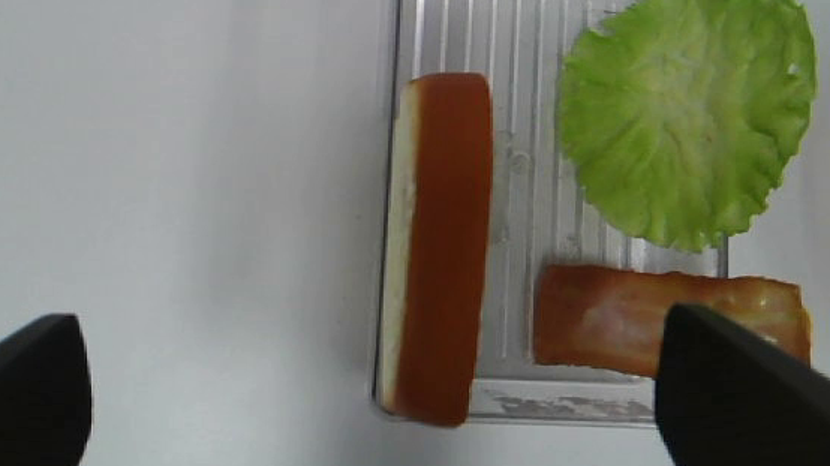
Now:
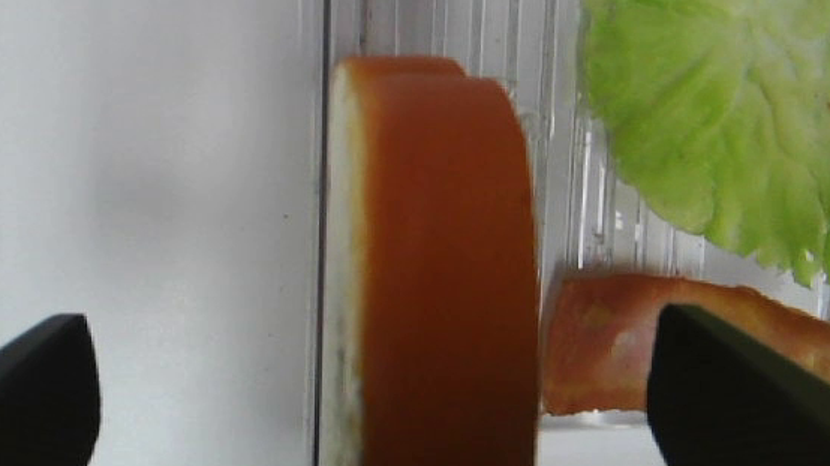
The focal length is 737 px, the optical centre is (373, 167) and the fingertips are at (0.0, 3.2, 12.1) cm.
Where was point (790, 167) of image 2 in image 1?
[690, 181]
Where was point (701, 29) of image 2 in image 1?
[633, 100]
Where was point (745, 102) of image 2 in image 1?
[662, 145]
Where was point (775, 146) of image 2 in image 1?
[681, 170]
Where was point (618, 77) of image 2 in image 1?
[580, 130]
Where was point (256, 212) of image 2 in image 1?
[338, 214]
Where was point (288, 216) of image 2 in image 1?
[359, 216]
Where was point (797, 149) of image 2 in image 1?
[693, 169]
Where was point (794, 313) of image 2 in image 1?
[700, 279]
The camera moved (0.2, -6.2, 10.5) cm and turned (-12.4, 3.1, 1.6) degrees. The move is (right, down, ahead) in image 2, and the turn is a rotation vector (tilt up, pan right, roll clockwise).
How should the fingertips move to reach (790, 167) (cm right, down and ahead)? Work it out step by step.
Match in image 1: (690, 181)
Lens distortion: small
Corrected for the turn = (690, 181) rotated by (12.4, -3.1, -1.6) degrees = (648, 13)
Disparity in y = 13 - 167 = -154 px
Pixels from centre = 13 - 167 = -154 px
Depth = (focal length * move down - pixels from centre * move ahead) / disparity = (737 * (-6.2) - (-154) * 10.5) / (-154) = (-4569.4 - (-1617)) / (-154) = -2952.4 / (-154) = 19.2 cm
Right of the camera ~ 10.7 cm
Down from the camera ~ 0.0 cm
From the fingertips = (right, down, depth) - fingertips = (10.7, 0.0, 19.2) - (0.0, 3.2, 12.1) = (10.7, -3.2, 7.1) cm
If I closed now, would that point be between the fingertips? no
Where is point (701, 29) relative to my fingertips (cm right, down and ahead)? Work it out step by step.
Match in image 1: (633, 100)
Lens distortion: small
Corrected for the turn = (633, 100) rotated by (12.4, -3.1, -1.6) degrees = (595, -71)
Disparity in x = 595 - 701 = -106 px
Pixels from centre = 595 - 373 = 222 px
Depth = (focal length * move right - pixels from centre * move ahead) / disparity = (737 * 0.2 - 222 * 10.5) / (-106) = (147.4 - 2331) / (-106) = -2183.6 / (-106) = 20.6 cm
Right of the camera = (x - centre x) * depth / focal length = (701 - 373) * 20.6 / 737 = 9.2 cm
Down from the camera = (y - centre y) * depth / focal length = (29 - 167) * 20.6 / 737 = -3.9 cm
From the fingertips = (right, down, depth) - fingertips = (9.2, -3.9, 20.6) - (0.0, 3.2, 12.1) = (9.2, -7.1, 8.5) cm
If I closed now, would that point be between the fingertips? no
